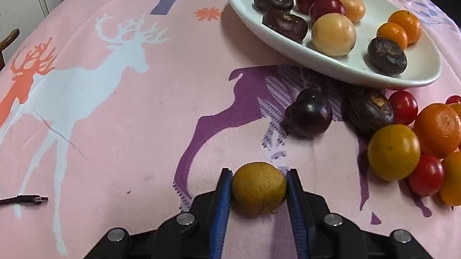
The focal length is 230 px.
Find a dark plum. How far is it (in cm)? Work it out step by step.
Position in the image: (309, 113)
Endpoints: (293, 134), (325, 96)
Size in pixels = √((325 − 293)² + (134 − 96)²) = 50 px
Physical size ≈ 3.2 cm
Distance from the camera = focal length × physical size / size in pixels = 230 × 3.2 / 50 = 14.7 cm
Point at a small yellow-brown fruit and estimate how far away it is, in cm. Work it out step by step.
Position in the image: (259, 188)
Endpoints: (258, 161), (258, 215)
Size in pixels = 215 − 161 = 54 px
Physical size ≈ 2.7 cm
Distance from the camera = focal length × physical size / size in pixels = 230 × 2.7 / 54 = 11.5 cm
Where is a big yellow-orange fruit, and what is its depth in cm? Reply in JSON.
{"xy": [394, 152], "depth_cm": 11.9}
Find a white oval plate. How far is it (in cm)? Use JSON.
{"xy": [415, 72], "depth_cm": 19.9}
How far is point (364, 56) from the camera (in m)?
0.21
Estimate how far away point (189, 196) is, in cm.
11.9
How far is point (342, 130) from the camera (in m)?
0.16
